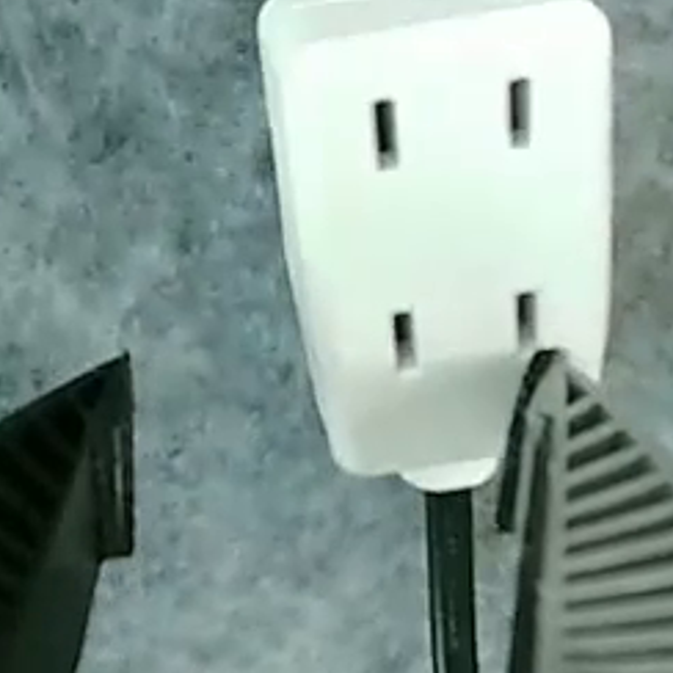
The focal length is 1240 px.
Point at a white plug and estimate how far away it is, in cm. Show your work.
Position in the image: (437, 92)
Edges: (284, 244), (610, 204)
Size in the image = sqrt((610 - 284)^2 + (244 - 204)^2) = 328 px
Actual size ≈ 3.0 cm
Distance = focal length * actual size / size in the image = 1240 * 3.0 / 328 = 11.3 cm
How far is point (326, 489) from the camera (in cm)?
14.9
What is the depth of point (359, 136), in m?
0.111
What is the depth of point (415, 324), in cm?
12.0
